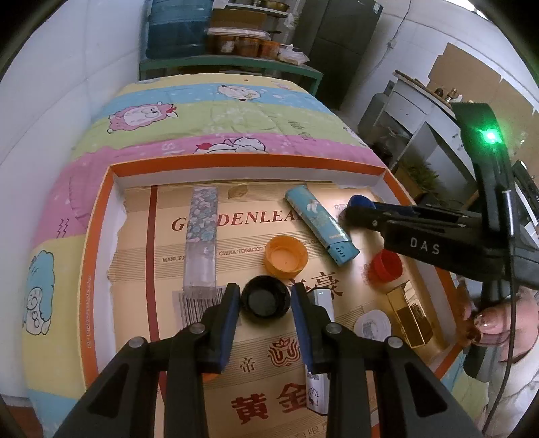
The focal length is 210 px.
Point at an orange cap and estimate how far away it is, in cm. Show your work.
Pixel: (286, 257)
Edge pixels: (264, 248), (305, 266)
Size in pixels = √((305 - 264)² + (266 - 248)²) = 45 px
Real size ≈ 3.1 cm
Distance from the camera = focal length · real size / size in pixels = 210 · 3.1 / 45 = 14.5 cm
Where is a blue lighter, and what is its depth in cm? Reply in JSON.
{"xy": [322, 225], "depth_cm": 16.6}
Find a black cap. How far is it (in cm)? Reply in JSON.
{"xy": [265, 301], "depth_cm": 12.5}
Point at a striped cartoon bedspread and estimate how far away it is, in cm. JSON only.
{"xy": [216, 118], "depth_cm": 25.8}
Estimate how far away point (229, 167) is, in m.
0.172
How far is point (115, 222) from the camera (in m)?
0.132
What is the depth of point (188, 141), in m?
0.214
